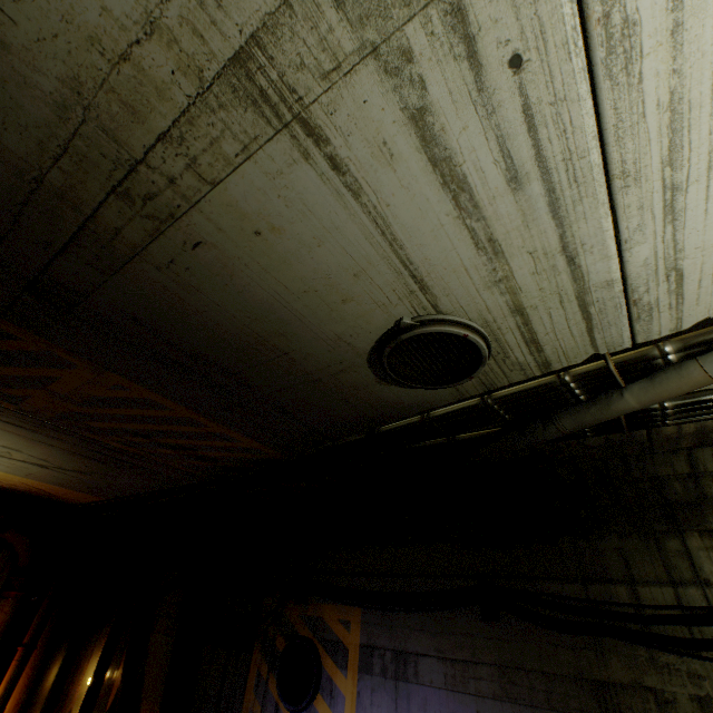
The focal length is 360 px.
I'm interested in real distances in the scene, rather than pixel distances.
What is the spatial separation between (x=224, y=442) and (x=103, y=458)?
8.16 feet

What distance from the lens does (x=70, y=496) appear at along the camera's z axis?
26.4 feet

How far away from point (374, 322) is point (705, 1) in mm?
1889

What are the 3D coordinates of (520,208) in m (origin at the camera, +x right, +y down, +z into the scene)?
(0.80, -0.72, 1.73)

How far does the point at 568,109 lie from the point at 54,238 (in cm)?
273

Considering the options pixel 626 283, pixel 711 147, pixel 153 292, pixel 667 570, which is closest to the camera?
pixel 711 147

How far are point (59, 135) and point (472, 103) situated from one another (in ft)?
5.97

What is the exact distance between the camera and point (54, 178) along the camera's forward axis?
1.80 m

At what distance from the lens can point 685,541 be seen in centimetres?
361

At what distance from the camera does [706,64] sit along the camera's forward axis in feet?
4.09

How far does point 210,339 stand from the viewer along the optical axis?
2795 millimetres

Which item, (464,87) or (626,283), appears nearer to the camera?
(464,87)

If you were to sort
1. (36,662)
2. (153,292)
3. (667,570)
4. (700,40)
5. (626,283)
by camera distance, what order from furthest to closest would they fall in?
(36,662) → (667,570) → (153,292) → (626,283) → (700,40)

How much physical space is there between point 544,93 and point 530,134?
0.47 ft

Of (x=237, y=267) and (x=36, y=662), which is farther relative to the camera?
(x=36, y=662)

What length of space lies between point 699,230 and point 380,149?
1.61 meters

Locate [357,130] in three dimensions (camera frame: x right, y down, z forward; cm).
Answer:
(0, -95, 151)

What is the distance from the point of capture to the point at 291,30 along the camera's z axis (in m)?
1.26

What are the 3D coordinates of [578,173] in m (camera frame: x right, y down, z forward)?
(0.98, -0.81, 1.58)

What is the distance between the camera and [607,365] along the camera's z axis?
244 cm

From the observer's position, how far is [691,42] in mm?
1207

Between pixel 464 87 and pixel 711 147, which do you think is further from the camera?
pixel 711 147

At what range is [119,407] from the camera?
13.0 ft
